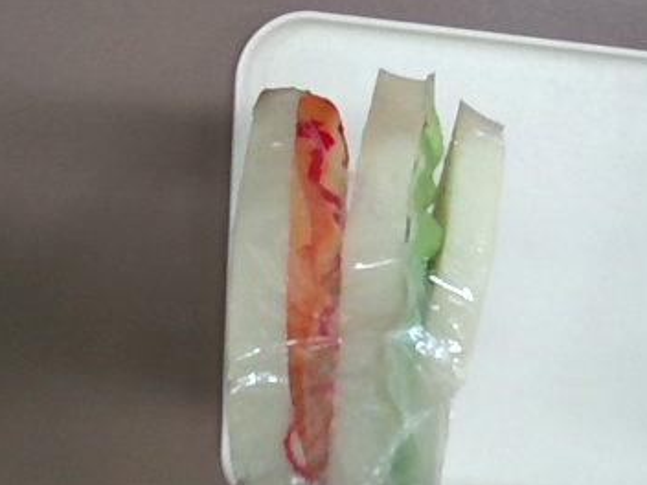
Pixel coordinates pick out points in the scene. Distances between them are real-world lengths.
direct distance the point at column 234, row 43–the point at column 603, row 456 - 301 mm
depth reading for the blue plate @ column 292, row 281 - no blue plate in view
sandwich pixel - column 353, row 340
